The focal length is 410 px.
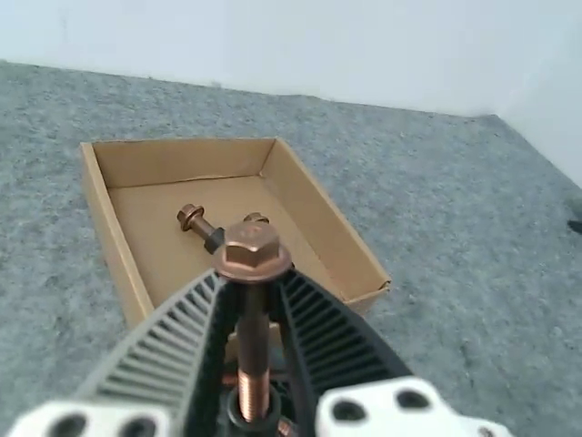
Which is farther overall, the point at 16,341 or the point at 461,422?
the point at 16,341

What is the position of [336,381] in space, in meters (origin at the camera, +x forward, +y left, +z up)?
(0.082, -0.010, -0.032)

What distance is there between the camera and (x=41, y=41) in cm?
34.5

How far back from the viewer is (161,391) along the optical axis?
7.9cm

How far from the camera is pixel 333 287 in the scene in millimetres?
291

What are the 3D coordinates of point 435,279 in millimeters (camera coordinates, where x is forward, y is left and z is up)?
(346, -123, -49)

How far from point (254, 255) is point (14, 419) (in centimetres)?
13.6

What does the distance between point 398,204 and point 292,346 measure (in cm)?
33.3

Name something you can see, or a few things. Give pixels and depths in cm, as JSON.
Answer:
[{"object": "copper bolt", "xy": [252, 254], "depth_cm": 11.2}]

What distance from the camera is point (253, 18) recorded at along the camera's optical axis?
1.332ft

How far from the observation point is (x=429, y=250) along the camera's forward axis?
0.371 metres

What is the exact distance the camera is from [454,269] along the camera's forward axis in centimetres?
36.3

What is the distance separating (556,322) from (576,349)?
25mm

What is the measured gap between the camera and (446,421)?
0.068 m

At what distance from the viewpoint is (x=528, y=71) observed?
2.063 feet

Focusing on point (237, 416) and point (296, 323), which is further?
point (237, 416)

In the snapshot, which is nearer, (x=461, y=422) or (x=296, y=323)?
(x=461, y=422)

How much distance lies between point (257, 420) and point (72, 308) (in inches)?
4.64
